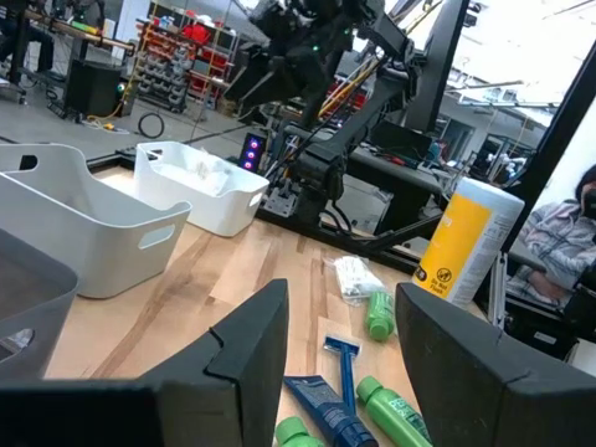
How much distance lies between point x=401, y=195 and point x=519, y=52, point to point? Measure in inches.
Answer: 145.1 inches.
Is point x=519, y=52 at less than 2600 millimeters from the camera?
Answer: No.
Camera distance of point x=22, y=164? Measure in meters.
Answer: 0.463 meters.
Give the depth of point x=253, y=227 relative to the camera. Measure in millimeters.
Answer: 715 millimeters.
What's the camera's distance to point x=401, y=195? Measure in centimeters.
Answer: 113.6 centimeters.
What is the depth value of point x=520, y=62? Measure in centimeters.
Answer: 389.0 centimeters.
